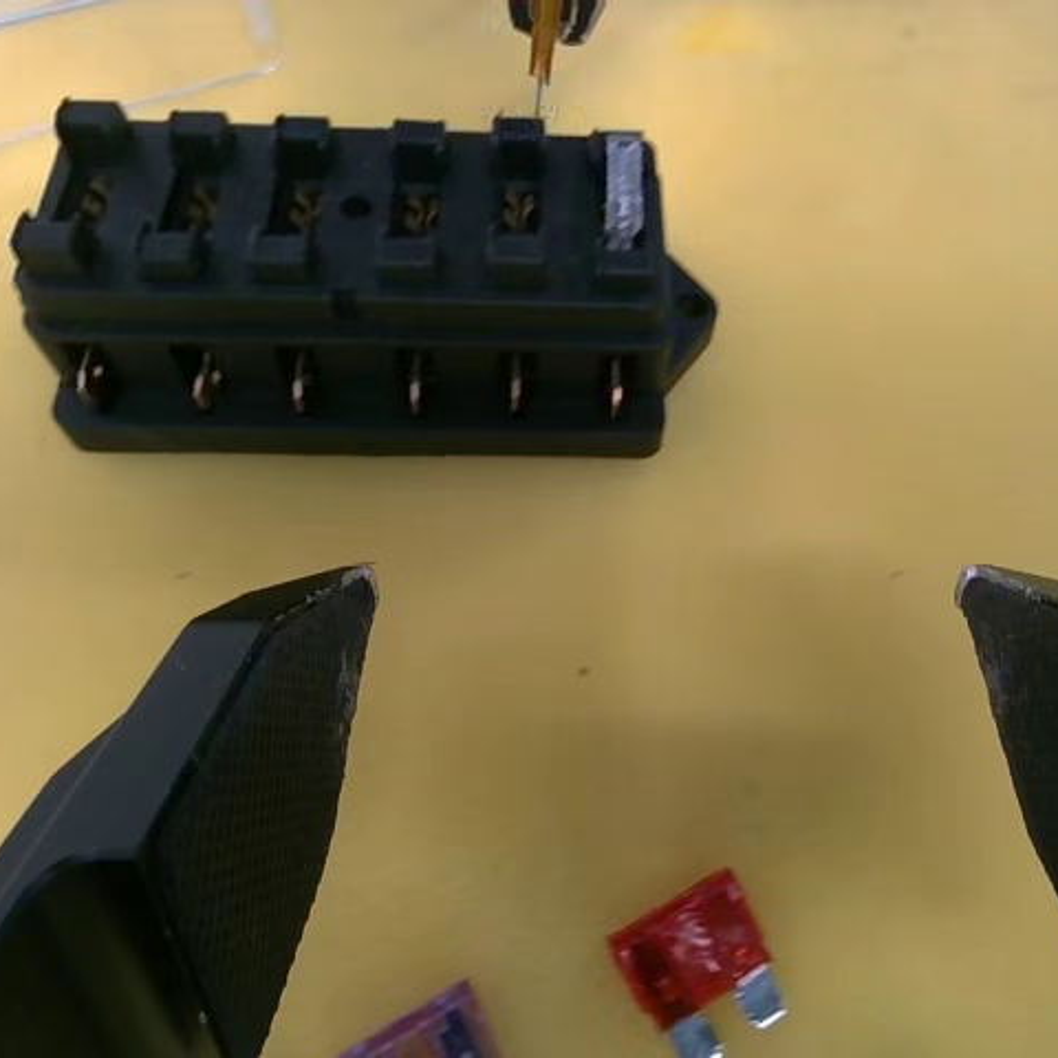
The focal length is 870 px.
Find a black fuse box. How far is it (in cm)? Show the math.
Position in the image: (294, 285)
Opposite edges: (16, 275), (697, 283)
Span in the image = sqrt((697 - 16)^2 + (283 - 275)^2) = 681 px
Real span: about 9.6 cm
Depth = focal length * real span / span in the image = 870 * 9.6 / 681 = 12.3 cm
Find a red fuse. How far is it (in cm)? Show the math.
Position in the image: (697, 948)
Opposite edges: (644, 1008), (761, 938)
Span in the image = sqrt((761 - 644)^2 + (1008 - 938)^2) = 136 px
Real span: about 1.6 cm
Depth = focal length * real span / span in the image = 870 * 1.6 / 136 = 10.2 cm
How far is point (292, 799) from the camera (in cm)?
7.6
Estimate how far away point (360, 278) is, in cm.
11.4
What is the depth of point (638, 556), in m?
0.126
